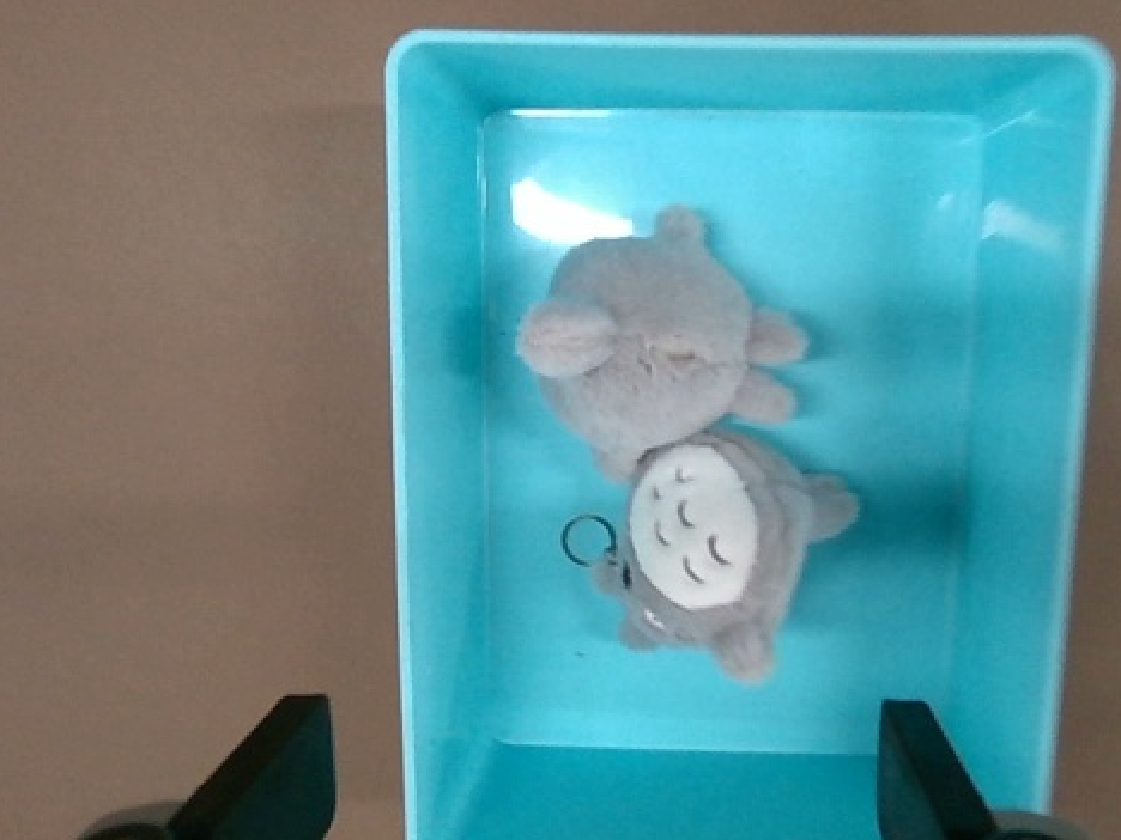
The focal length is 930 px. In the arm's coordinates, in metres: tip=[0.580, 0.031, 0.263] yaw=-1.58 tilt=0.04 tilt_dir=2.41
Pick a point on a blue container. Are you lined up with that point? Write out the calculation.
Blue container: pixel (899, 190)
Where the gripper would land: (651, 496)
Gap right in the picture ≈ 0.111 m
Gap up in the picture ≈ 0.124 m
Picture right, in the arm's axes = (cos(yaw), sin(yaw)) = (cos(-1.58), sin(-1.58)) = (-0.009, -1.000)
Picture up, in the arm's axes = (-sin(yaw), cos(yaw)) = (1.000, -0.009)
Move = gap right × picture right + gap up × picture up = 0.111 × (-0.009, -1.000) + 0.124 × (1.000, -0.009) = (0.123, -0.112) m
New position = tip + move = (0.580, 0.031) + (0.123, -0.112) = (0.703, -0.081) m
Length of the move = √(0.123² + (-0.112)²) = 0.166 m
Lined up (within 0.02 m)? 0.166 ≥ 0.02, so no
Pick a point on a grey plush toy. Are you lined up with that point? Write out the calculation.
Grey plush toy: pixel (722, 518)
Where the gripper would land: (651, 496)
Gap right in the picture ≈ 0.028 m
Gap up in the picture ≈ -0.007 m
Picture right, in the arm's axes = (cos(yaw), sin(yaw)) = (cos(-1.58), sin(-1.58)) = (-0.009, -1.000)
Picture up, in the arm's axes = (-sin(yaw), cos(yaw)) = (1.000, -0.009)
Move = gap right × picture right + gap up × picture up = 0.028 × (-0.009, -1.000) + (-0.007) × (1.000, -0.009) = (-0.007, -0.028) m
New position = tip + move = (0.580, 0.031) + (-0.007, -0.028) = (0.573, 0.003) m
Length of the move = √((-0.007)² + (-0.028)²) = 0.029 m
Lined up (within 0.02 m)? 0.029 ≥ 0.02, so no
